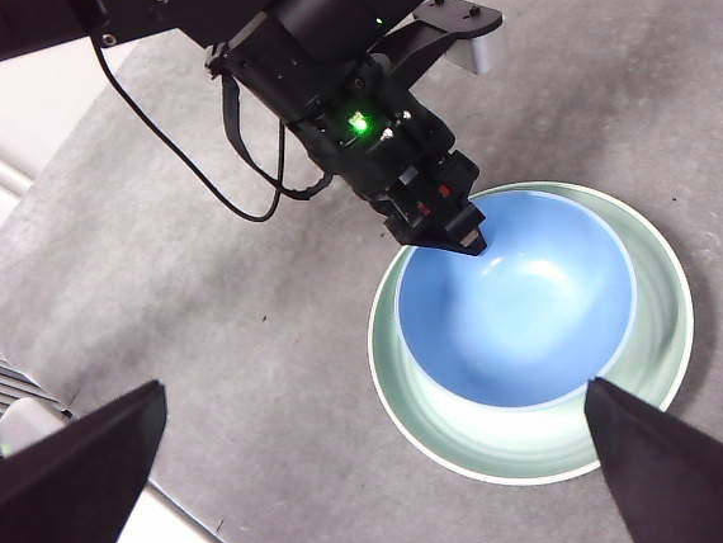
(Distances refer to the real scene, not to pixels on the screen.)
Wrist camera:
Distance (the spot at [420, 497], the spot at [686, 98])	12.8 inches
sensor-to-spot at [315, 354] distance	17.3 inches
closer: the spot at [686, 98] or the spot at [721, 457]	the spot at [721, 457]
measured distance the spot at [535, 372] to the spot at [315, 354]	6.7 inches
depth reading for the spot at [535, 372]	13.5 inches
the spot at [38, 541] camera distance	3.4 inches
